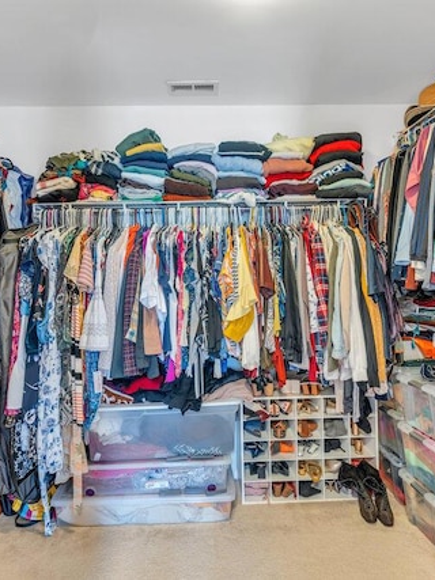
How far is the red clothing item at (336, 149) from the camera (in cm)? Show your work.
Endpoints: (308, 159), (360, 144)
True span ≈ 31.5 cm
Apparent span = √((360 − 308)² + (159 − 144)²) = 54 px
Focal length ≈ 370 px
Distance = focal length × true span ÷ apparent span = 370 × 31.5 ÷ 54 = 215.8 cm
